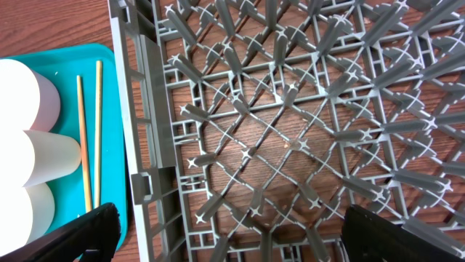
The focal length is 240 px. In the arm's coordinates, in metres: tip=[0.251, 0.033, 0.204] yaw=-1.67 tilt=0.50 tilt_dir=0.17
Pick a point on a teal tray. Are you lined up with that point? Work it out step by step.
Teal tray: at (63, 62)
Going straight down, the gripper lands at: (254, 166)
Gap right in the image ≈ -0.298 m
Gap up in the image ≈ 0.153 m
Image right, in the arm's axes = (cos(yaw), sin(yaw)) = (cos(-1.67), sin(-1.67)) = (-0.099, -0.995)
Image up, in the arm's axes = (-sin(yaw), cos(yaw)) = (0.995, -0.099)
Move = gap right * image right + gap up * image up = -0.298 * (-0.099, -0.995) + 0.153 * (0.995, -0.099) = (0.182, 0.281) m
Goal = tip + move = (0.251, 0.033) + (0.182, 0.281) = (0.433, 0.314) m
Distance to move = sqrt(0.182^2 + 0.281^2) = 0.335 m
Lined up (within 0.02 m)? 0.335 >= 0.02, so no
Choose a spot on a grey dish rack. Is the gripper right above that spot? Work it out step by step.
Grey dish rack: at (431, 59)
Going straight down, the gripper lands at: (254, 166)
Gap right in the image ≈ 0.200 m
Gap up in the image ≈ 0.123 m
Image right, in the arm's axes = (cos(yaw), sin(yaw)) = (cos(-1.67), sin(-1.67)) = (-0.099, -0.995)
Image up, in the arm's axes = (-sin(yaw), cos(yaw)) = (0.995, -0.099)
Move = gap right * image right + gap up * image up = 0.200 * (-0.099, -0.995) + 0.123 * (0.995, -0.099) = (0.103, -0.211) m
Goal = tip + move = (0.251, 0.033) + (0.103, -0.211) = (0.354, -0.178) m
Distance to move = sqrt(0.103^2 + (-0.211)^2) = 0.235 m
Lined up (within 0.02 m)? 0.235 >= 0.02, so no
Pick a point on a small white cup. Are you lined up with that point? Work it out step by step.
Small white cup: at (30, 97)
Going straight down, the gripper lands at: (254, 166)
Gap right in the image ≈ -0.299 m
Gap up in the image ≈ 0.090 m
Image right, in the arm's axes = (cos(yaw), sin(yaw)) = (cos(-1.67), sin(-1.67)) = (-0.099, -0.995)
Image up, in the arm's axes = (-sin(yaw), cos(yaw)) = (0.995, -0.099)
Move = gap right * image right + gap up * image up = -0.299 * (-0.099, -0.995) + 0.090 * (0.995, -0.099) = (0.119, 0.289) m
Goal = tip + move = (0.251, 0.033) + (0.119, 0.289) = (0.370, 0.322) m
Distance to move = sqrt(0.119^2 + 0.289^2) = 0.313 m
Lined up (within 0.02 m)? 0.313 >= 0.02, so no
